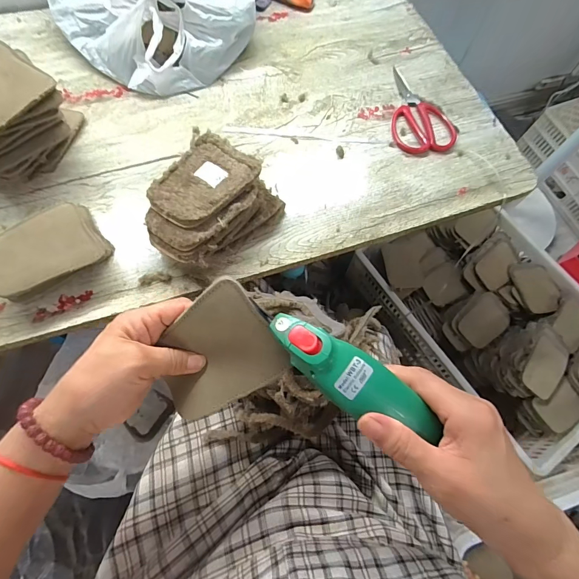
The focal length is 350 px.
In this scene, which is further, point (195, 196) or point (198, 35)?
point (198, 35)

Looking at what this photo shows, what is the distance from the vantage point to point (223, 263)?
453 mm

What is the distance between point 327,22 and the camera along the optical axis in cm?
66.9

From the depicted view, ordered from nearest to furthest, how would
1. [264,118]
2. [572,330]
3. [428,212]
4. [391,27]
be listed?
[428,212], [264,118], [391,27], [572,330]

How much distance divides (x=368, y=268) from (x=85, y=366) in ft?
2.32

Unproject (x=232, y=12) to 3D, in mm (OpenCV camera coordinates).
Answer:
(-87, -426, 541)

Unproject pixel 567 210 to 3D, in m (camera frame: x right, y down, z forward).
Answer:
(0.954, -0.272, 1.209)

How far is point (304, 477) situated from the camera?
37.4cm

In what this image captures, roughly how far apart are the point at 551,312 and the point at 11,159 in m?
1.08

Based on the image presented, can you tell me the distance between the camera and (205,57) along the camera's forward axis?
55.5 cm

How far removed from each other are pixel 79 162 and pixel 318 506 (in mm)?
539

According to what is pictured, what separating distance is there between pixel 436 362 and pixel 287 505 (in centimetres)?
61.4

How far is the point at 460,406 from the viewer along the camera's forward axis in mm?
223

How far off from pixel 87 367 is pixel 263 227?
0.28 metres

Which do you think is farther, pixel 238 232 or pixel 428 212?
pixel 428 212

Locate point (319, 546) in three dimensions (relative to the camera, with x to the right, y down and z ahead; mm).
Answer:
(25, 210, 288)

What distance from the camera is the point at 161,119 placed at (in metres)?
0.54

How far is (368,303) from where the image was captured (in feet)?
3.14

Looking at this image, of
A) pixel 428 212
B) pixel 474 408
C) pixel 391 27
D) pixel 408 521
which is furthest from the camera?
pixel 391 27

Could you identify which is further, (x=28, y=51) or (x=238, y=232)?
(x=28, y=51)

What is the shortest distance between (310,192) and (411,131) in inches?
8.25

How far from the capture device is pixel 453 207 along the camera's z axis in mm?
514

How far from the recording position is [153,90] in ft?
1.80
